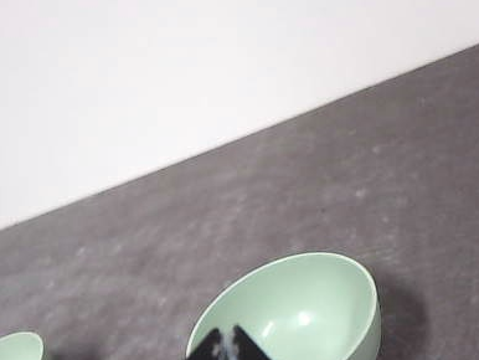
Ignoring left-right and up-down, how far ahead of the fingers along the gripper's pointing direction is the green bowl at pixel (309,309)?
~25.8 cm.
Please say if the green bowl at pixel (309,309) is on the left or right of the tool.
Right.
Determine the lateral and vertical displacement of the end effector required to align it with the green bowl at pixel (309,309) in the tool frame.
Right 6.3 cm, down 13.4 cm.
